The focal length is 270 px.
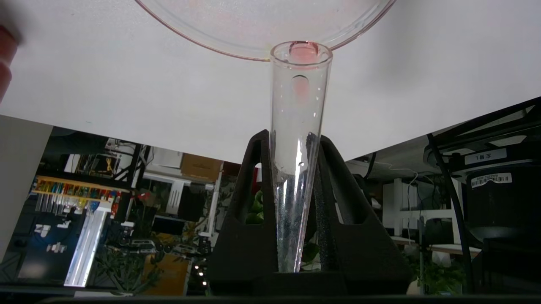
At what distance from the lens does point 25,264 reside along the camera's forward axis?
3.035m

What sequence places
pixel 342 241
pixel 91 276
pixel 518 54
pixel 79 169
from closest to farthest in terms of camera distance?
pixel 342 241 → pixel 518 54 → pixel 79 169 → pixel 91 276

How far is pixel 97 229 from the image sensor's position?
311.2 centimetres

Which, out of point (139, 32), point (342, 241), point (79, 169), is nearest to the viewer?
point (342, 241)

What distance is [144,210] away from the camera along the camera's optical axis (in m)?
2.888

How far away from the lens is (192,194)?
3.004 m

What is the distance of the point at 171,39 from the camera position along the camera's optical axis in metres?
0.181

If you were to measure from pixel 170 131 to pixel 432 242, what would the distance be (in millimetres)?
3168

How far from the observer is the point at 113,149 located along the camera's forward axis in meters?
2.528

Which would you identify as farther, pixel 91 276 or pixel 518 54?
pixel 91 276

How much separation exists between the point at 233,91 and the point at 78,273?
151.50 inches

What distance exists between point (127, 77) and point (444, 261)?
3212 millimetres

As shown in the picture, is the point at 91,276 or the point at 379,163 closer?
the point at 379,163

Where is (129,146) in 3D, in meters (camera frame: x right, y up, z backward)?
(-1.305, 0.031, -2.561)

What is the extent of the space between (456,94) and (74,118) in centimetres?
44.3

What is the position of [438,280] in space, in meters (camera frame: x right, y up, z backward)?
(1.650, -1.261, -2.604)

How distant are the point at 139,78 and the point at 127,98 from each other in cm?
6.0

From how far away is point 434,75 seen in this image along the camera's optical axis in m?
0.176

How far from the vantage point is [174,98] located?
267 millimetres

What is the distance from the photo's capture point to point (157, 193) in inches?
115.30

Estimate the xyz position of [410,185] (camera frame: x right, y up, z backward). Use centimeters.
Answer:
(169.5, -41.8, -322.1)

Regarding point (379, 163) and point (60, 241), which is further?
point (60, 241)

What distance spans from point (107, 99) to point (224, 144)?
158 millimetres
